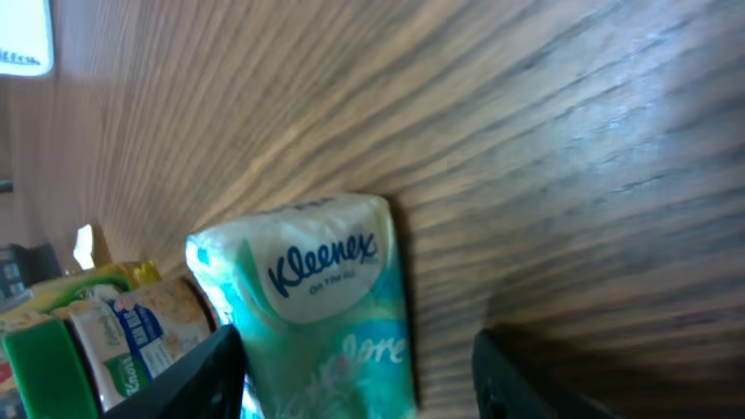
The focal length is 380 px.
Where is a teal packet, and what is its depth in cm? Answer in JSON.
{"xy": [296, 265], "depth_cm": 9.0}
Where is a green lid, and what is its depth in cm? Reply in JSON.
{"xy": [55, 389], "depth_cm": 16.7}
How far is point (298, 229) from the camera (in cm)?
9.2
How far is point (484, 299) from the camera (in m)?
0.098
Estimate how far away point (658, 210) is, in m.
0.069
